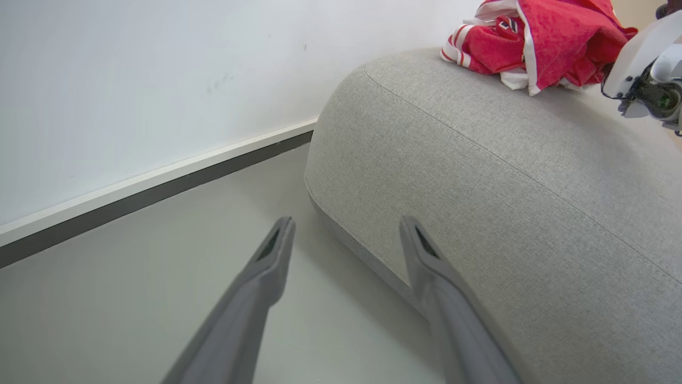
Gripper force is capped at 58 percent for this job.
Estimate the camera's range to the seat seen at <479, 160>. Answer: 28.0cm.
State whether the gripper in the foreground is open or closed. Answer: Open
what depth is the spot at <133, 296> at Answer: 37.7cm.
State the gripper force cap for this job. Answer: The gripper force cap is 58 percent.
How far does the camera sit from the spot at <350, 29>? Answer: 60.0cm.
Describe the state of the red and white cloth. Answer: The red and white cloth is crumpled in a heap.
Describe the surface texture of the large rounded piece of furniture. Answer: Woven, speckled fabric with a seam
